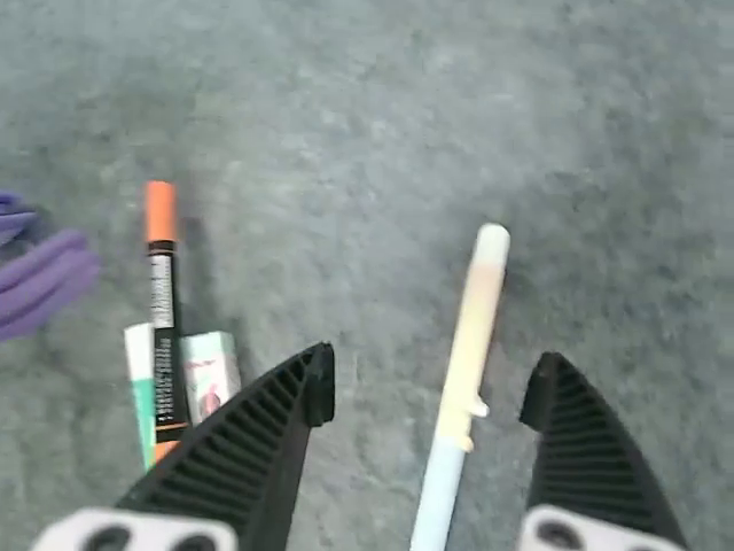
Check if the spot at (646, 305) is closer to camera than the spot at (430, 21). Return a boolean.
True

Depth reading at the spot at (648, 85)? A rough figure will do. Reply in plain English.
Close to 20 centimetres.

Farther one, the spot at (600, 465) or the spot at (435, 268)? Reply in plain English.
The spot at (435, 268) is the farther one.

